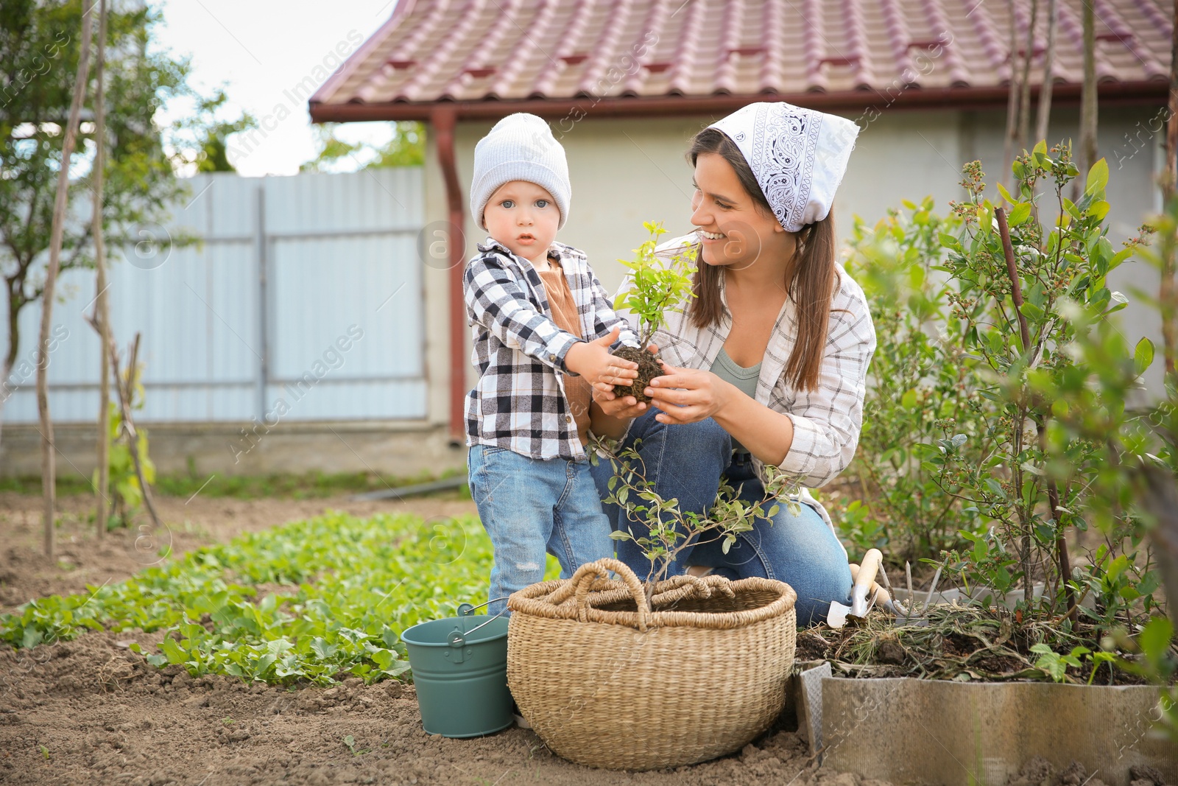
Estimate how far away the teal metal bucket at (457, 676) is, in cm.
198.5
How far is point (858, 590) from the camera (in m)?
2.14
